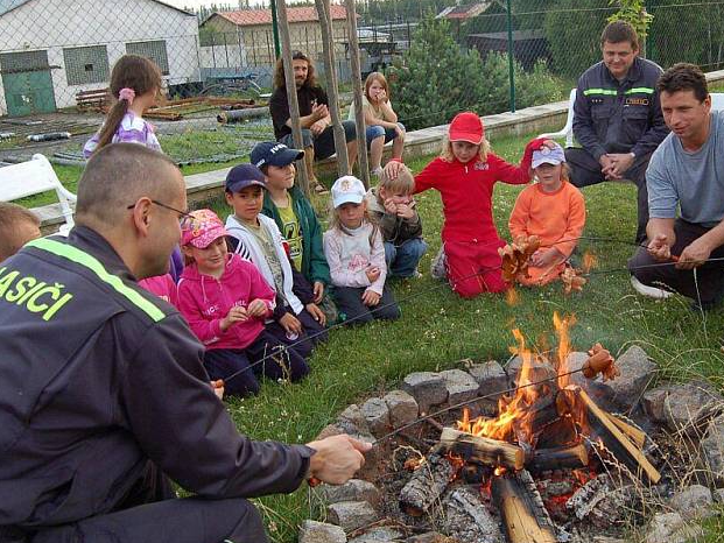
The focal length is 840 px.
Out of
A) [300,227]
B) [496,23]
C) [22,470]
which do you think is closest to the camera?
[22,470]

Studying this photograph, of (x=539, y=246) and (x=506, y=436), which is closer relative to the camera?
(x=506, y=436)

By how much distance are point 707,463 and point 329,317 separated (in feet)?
8.47

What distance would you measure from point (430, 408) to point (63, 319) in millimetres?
2450

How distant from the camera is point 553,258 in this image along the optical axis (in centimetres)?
559

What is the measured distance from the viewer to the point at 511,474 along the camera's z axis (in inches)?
138

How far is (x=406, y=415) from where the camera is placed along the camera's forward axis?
13.2ft

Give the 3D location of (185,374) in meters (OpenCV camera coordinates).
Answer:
(-0.45, 0.26, 2.14)

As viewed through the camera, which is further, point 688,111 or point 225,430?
point 688,111

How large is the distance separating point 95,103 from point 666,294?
1605cm

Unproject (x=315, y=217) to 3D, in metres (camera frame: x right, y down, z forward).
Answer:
(-0.30, -0.35, 5.44)

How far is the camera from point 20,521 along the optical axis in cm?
204

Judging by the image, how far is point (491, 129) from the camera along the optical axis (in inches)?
442

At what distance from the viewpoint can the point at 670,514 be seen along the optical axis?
2959 millimetres

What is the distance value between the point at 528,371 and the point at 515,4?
10.9 m

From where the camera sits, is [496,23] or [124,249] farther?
[496,23]

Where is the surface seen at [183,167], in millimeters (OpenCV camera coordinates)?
(-2387, -1396, 11194)

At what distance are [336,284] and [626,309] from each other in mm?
1780

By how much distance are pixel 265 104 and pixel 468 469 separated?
18.0m

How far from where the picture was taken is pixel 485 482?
140 inches

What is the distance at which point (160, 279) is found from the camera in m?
4.50

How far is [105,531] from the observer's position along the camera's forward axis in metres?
2.20

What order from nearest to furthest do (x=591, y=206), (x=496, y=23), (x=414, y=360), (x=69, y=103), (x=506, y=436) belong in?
(x=506, y=436) → (x=414, y=360) → (x=591, y=206) → (x=496, y=23) → (x=69, y=103)
